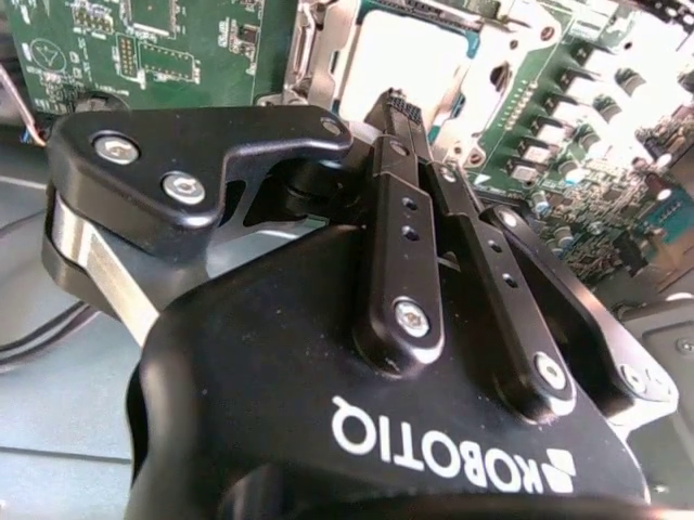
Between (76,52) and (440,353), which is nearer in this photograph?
(440,353)

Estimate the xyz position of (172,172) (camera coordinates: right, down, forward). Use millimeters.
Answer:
(-33, -16, 82)

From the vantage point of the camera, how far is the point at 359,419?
0.06 m

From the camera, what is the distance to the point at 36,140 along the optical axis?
0.19 metres

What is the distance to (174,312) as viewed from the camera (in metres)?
0.07

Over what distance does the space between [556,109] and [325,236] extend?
13.6cm

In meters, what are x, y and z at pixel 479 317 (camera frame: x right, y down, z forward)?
(0.028, 0.013, 0.091)

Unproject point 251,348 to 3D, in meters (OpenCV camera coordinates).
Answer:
(-0.014, 0.014, 0.065)

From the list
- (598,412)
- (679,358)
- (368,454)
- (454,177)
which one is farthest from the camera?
(679,358)

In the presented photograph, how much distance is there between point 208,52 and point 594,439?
0.17m

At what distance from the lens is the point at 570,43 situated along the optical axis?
0.16 m

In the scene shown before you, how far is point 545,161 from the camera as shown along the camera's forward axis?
19.3cm

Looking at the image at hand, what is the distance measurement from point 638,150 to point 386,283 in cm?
17.3

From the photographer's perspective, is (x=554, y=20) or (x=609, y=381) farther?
(x=554, y=20)

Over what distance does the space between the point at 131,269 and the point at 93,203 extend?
0.54 inches

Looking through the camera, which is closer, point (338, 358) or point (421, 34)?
point (338, 358)

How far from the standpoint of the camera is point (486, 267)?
97 millimetres

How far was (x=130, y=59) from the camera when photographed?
0.540ft

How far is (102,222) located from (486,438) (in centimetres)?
7.9

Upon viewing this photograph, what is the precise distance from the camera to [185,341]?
0.206 ft

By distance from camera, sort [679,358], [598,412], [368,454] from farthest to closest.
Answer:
[679,358] > [598,412] > [368,454]

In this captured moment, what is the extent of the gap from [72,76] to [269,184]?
109 mm

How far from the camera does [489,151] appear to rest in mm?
191
